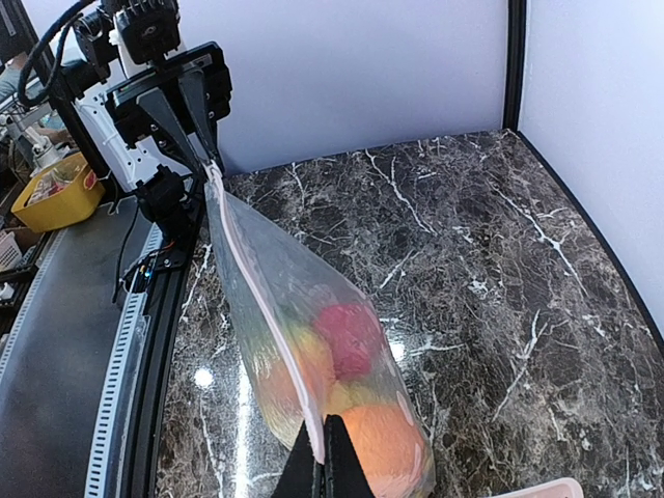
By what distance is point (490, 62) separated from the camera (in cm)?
65.0

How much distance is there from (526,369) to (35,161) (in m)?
1.639

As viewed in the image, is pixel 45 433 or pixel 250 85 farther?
pixel 250 85

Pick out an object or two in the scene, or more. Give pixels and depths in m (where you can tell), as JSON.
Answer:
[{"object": "strip", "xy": [316, 434], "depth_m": 0.080}, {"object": "red fruit", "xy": [348, 337]}]

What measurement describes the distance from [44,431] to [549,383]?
765 millimetres

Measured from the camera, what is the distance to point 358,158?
728 mm

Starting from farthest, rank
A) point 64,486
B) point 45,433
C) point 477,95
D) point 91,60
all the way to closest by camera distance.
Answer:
point 477,95 → point 45,433 → point 64,486 → point 91,60

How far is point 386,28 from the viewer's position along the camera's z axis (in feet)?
1.976

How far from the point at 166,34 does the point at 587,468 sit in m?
0.561

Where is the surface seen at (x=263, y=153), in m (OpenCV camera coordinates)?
(-0.136, -0.223, 0.792)

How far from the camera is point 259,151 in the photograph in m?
0.791

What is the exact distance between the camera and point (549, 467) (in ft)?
0.946

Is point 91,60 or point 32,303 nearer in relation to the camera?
point 91,60

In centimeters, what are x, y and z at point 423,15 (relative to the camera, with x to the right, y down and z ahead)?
(20.1, -46.5, 58.0)

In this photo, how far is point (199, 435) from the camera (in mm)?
399

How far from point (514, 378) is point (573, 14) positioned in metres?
0.587

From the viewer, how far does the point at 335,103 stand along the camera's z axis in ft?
2.352

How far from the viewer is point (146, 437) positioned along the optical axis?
0.403 meters
